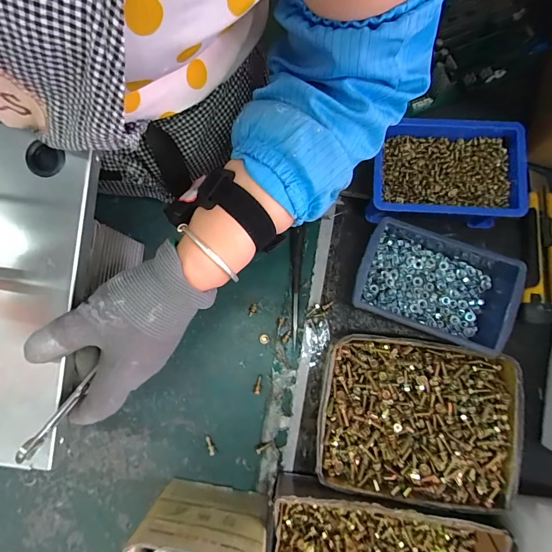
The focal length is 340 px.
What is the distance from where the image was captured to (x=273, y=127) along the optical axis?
240 millimetres

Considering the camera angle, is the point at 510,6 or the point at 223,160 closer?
the point at 223,160

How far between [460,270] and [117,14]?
357 millimetres

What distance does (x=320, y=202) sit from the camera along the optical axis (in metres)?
0.261

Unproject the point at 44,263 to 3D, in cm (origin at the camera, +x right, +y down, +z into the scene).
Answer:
(-17.7, -0.9, 25.9)

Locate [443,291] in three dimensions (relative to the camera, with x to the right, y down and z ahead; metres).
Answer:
(0.179, 0.016, 0.362)

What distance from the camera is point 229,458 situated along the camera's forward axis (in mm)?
354

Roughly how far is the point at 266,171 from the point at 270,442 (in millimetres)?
272

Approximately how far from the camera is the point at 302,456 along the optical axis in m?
0.356

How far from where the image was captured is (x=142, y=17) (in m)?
0.154

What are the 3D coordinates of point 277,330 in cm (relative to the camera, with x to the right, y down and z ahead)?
(0.1, 6.0, 36.9)

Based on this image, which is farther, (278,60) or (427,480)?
(427,480)

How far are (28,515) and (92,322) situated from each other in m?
0.284

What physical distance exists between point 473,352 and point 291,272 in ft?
0.640

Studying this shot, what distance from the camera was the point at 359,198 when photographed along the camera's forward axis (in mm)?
395

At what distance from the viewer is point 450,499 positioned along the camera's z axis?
1.004 feet

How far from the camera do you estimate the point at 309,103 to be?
0.231 meters

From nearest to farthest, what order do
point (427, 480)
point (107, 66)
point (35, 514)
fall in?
point (107, 66)
point (427, 480)
point (35, 514)

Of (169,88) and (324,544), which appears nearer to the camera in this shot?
(169,88)

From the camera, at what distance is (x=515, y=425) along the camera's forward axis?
1.033 feet

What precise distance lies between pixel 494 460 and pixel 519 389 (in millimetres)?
70

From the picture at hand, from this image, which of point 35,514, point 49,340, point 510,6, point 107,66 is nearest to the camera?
point 107,66

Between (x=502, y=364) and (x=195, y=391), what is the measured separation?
314 mm
